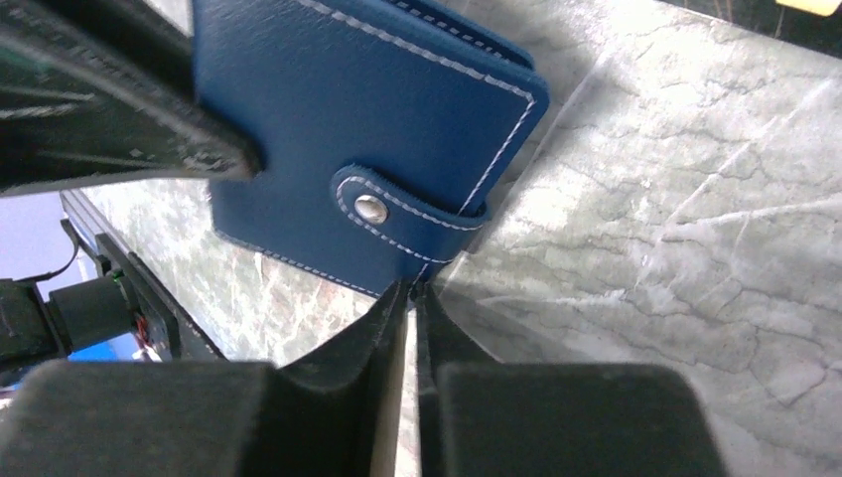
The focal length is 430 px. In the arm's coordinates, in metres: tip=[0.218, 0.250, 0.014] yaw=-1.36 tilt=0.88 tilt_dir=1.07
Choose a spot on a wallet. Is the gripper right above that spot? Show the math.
Wallet: pixel (387, 101)
Where the gripper would land: (424, 284)
Offset right in the image ≈ 0.018 m, ignoring height (the point only appears left of the landing spot because of the viewpoint)
Offset up in the image ≈ 0.064 m
Image right, in the arm's axes = (cos(yaw), sin(yaw)) = (cos(-1.36), sin(-1.36)) = (0.209, -0.978)
Image up, in the arm's axes = (-sin(yaw), cos(yaw)) = (0.978, 0.209)
Move = offset right · image right + offset up · image up = 0.018 · (0.209, -0.978) + 0.064 · (0.978, 0.209) = (0.066, -0.004) m
Target = tip + move = (0.218, 0.250) + (0.066, -0.004) = (0.284, 0.246) m
Length of the move = √(0.066² + (-0.004)²) = 0.066 m
Lined up (within 0.02 m)? 0.066 ≥ 0.02, so no
